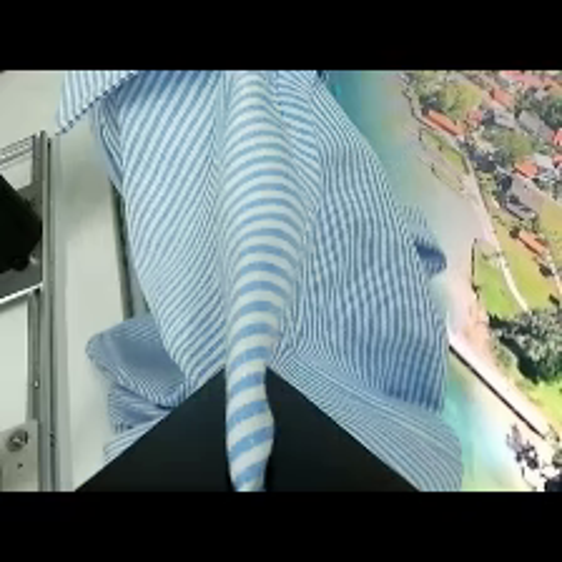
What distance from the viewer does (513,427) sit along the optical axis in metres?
0.398

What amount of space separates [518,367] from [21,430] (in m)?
0.421

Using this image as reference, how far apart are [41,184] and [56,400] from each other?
13.27 inches

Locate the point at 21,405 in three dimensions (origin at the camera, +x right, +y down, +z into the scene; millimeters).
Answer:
(-216, 91, 559)

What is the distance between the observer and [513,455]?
0.388 m

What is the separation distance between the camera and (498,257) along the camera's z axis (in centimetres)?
48.0

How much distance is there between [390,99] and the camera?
0.636 m

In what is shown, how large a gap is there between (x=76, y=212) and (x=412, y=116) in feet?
1.348

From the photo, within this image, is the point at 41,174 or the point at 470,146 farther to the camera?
the point at 41,174

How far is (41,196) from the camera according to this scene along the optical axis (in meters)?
0.738

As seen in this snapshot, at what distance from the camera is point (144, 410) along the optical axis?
503 millimetres

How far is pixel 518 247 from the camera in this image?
48.0 centimetres

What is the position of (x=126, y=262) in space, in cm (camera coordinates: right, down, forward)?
(-12.9, -5.5, 63.4)

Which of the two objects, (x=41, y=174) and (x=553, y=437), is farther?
(x=41, y=174)

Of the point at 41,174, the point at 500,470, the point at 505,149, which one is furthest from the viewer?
the point at 41,174

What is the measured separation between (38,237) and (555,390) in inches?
21.90

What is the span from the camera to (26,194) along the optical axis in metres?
0.754

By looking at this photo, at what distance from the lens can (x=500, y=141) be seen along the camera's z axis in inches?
21.66

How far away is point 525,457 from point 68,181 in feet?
2.057

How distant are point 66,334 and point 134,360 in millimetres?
110

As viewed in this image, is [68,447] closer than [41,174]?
Yes

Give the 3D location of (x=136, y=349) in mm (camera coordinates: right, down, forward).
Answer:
(-100, 35, 534)

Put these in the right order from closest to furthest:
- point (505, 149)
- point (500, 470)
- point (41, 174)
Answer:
point (500, 470)
point (505, 149)
point (41, 174)
